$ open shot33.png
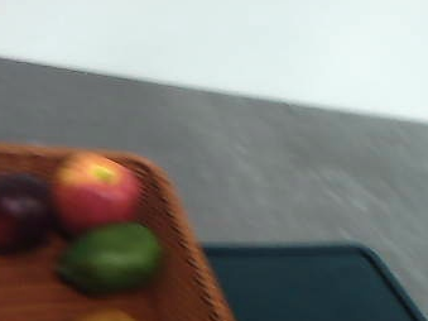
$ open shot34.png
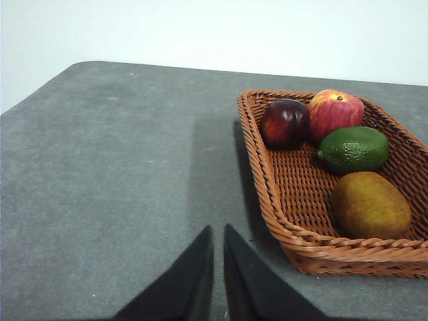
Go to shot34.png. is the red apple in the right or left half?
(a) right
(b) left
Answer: a
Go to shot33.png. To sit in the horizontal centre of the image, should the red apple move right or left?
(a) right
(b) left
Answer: a
